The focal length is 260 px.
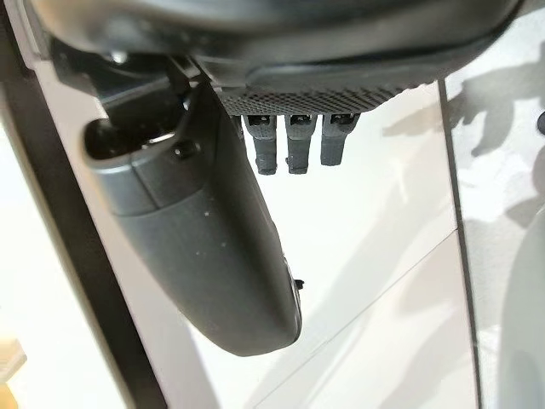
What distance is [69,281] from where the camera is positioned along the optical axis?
0.198 meters

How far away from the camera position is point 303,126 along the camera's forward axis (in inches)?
5.48

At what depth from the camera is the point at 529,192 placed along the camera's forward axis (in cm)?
64.2

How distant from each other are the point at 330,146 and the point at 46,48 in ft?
0.796

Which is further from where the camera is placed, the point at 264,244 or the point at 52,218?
the point at 52,218

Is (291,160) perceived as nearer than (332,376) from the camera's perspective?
Yes

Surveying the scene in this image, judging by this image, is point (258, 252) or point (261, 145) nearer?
point (258, 252)

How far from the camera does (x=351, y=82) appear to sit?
0.062 metres

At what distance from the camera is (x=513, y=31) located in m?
0.573

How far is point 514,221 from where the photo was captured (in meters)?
0.677

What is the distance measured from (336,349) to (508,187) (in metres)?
0.651

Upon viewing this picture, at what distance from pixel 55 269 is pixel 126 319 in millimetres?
69

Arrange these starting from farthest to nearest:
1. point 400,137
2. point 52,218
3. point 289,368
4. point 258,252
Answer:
point 400,137 > point 289,368 > point 52,218 > point 258,252

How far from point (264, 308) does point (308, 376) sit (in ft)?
1.139

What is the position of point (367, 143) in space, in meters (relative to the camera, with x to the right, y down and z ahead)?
(0.179, -0.130, 0.482)

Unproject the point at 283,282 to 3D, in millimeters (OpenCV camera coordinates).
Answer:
(3, 21, 77)

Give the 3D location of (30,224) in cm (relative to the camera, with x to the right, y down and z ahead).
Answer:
(-18.0, 0.9, 18.8)

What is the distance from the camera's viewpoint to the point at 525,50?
568mm

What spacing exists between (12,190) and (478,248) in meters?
0.992

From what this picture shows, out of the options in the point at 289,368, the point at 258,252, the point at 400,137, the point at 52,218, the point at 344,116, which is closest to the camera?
the point at 258,252

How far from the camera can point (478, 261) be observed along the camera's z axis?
768 mm

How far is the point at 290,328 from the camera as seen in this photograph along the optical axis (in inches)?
3.31

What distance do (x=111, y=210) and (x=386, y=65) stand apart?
0.209 feet
